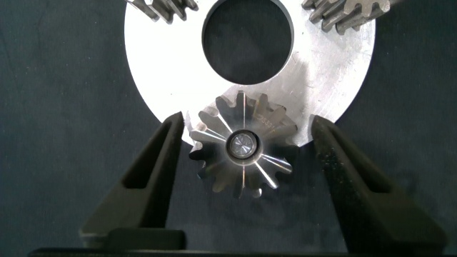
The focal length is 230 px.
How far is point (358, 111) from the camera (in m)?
0.142
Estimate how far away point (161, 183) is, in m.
0.083
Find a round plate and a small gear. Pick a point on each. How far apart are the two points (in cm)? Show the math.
Round plate: pixel (315, 85), depth ~ 13.2 cm
Small gear: pixel (243, 133), depth ~ 11.1 cm
Difference across the image ~ 5.0 cm
Depth difference = 13.2 - 11.1 = 2.1 cm
Distance = sqrt(difference across the image**2 + depth difference**2) = sqrt(5.0**2 + 2.1**2) = 5.4 cm
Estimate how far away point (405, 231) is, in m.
0.065
